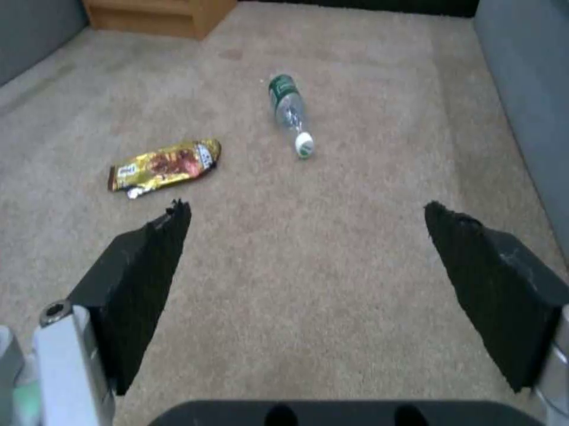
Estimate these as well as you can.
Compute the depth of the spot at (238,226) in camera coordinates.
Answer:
Its depth is about 44.2 cm.
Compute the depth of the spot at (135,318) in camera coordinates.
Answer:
Its depth is about 8.2 cm.
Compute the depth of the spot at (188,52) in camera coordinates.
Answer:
Its depth is about 83.2 cm.
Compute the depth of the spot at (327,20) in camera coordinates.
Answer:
Its depth is about 95.9 cm.
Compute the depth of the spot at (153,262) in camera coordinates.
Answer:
Its depth is about 9.2 cm.
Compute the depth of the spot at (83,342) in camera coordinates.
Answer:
Its depth is about 6.3 cm.
